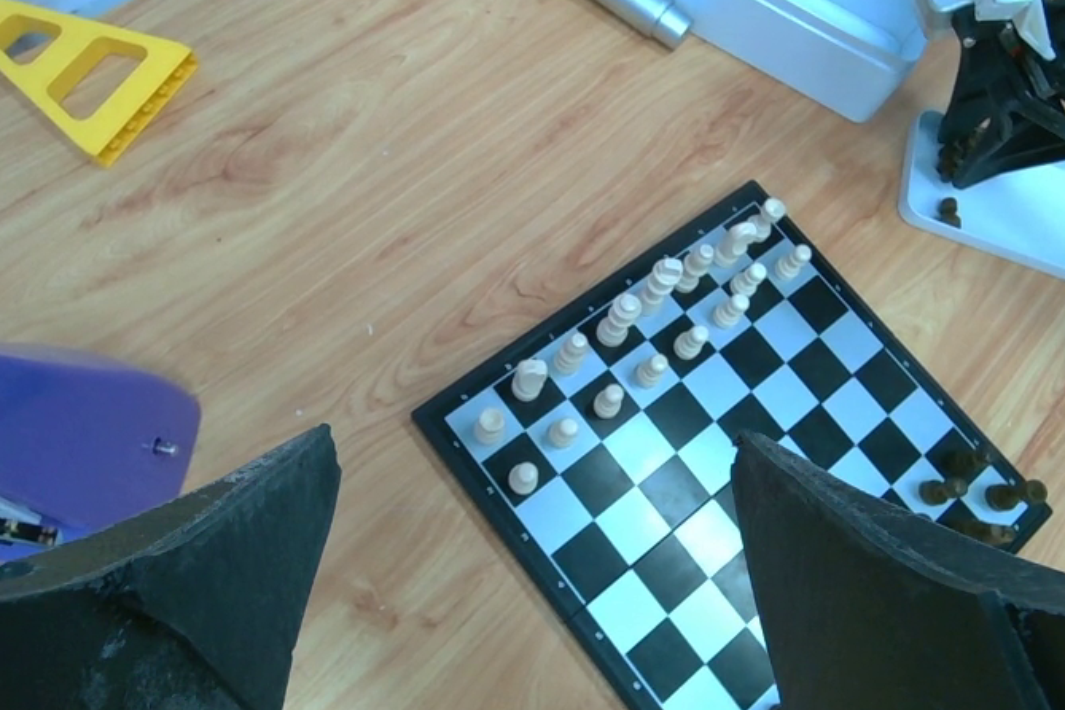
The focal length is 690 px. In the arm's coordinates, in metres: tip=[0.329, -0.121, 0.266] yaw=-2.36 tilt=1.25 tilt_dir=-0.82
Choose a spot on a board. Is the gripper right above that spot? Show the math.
Board: pixel (620, 537)
Where the gripper would land: (493, 552)
Gap right in the image: about 0.069 m
Gap up in the image: about 0.007 m
Image right, in the arm's axes = (cos(yaw), sin(yaw)) = (cos(-2.36), sin(-2.36)) = (-0.710, -0.704)
Image up, in the arm's axes = (-sin(yaw), cos(yaw)) = (0.704, -0.710)
Move = gap right * image right + gap up * image up = 0.069 * (-0.710, -0.704) + 0.007 * (0.704, -0.710) = (-0.044, -0.054) m
Goal = tip + move = (0.329, -0.121) + (-0.044, -0.054) = (0.285, -0.175) m
Length of the move = sqrt((-0.044)^2 + (-0.054)^2) = 0.070 m
Lined up (within 0.02 m)? 0.070 >= 0.02, so no
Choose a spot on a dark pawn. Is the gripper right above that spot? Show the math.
Dark pawn: pixel (1027, 492)
Where the gripper would land: (493, 552)
Gap right in the image: about 0.312 m
Gap up in the image: about 0.034 m
Image right, in the arm's axes = (cos(yaw), sin(yaw)) = (cos(-2.36), sin(-2.36)) = (-0.710, -0.704)
Image up, in the arm's axes = (-sin(yaw), cos(yaw)) = (0.704, -0.710)
Move = gap right * image right + gap up * image up = 0.312 * (-0.710, -0.704) + 0.034 * (0.704, -0.710) = (-0.198, -0.244) m
Goal = tip + move = (0.329, -0.121) + (-0.198, -0.244) = (0.131, -0.365) m
Length of the move = sqrt((-0.198)^2 + (-0.244)^2) = 0.314 m
Lined up (within 0.02 m)? 0.314 >= 0.02, so no
